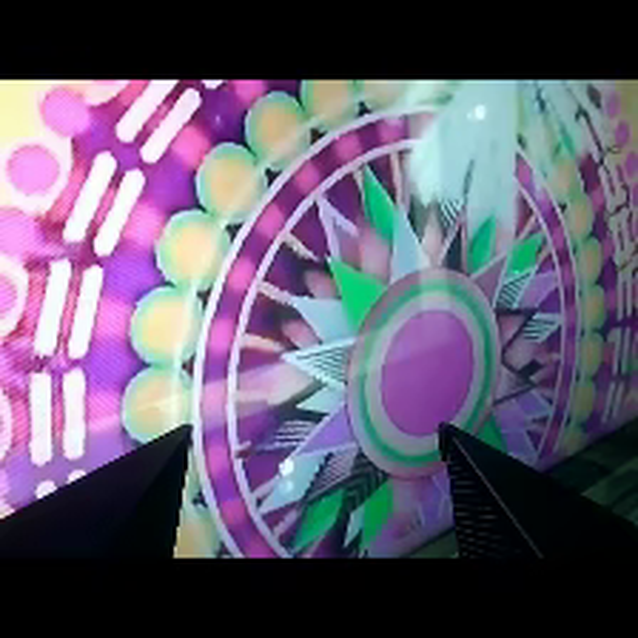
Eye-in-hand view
> Nearer to camera: point column 303, row 525, or point column 229, row 266?
point column 229, row 266
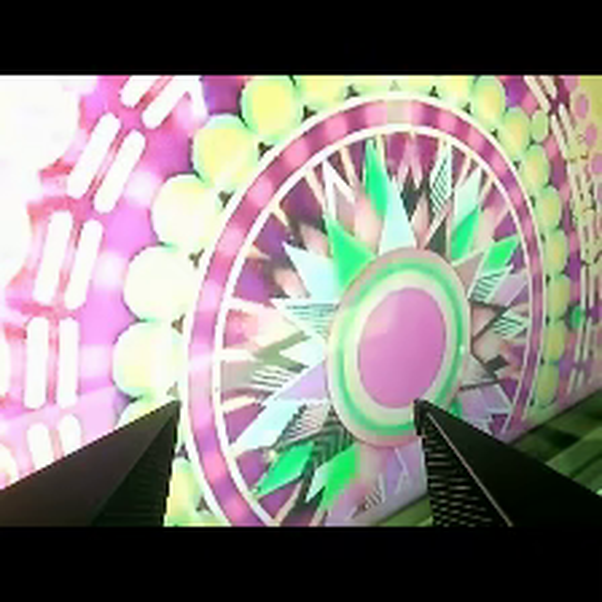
> Nearer to camera: point column 294, row 358, or point column 498, row 111?
point column 294, row 358
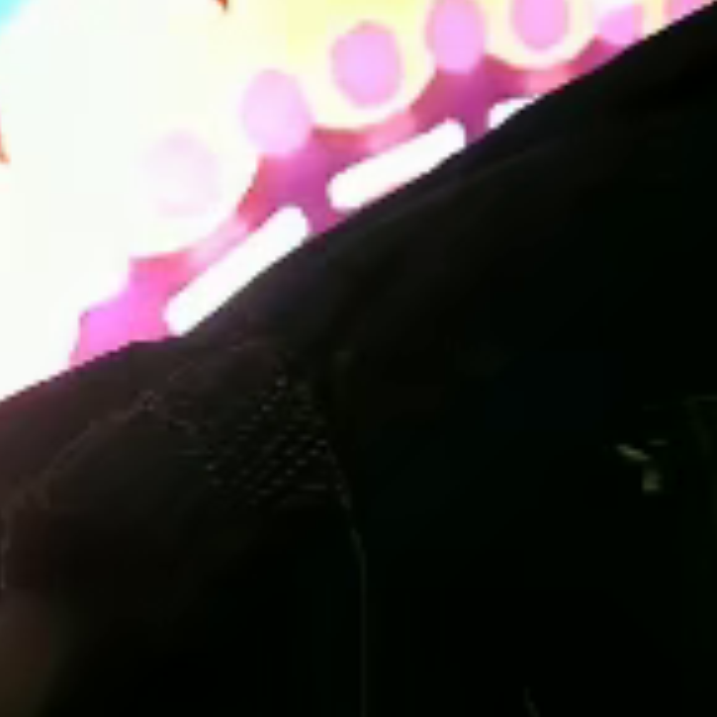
> Nearer to camera: point column 121, row 81, or point column 437, row 7?
point column 121, row 81
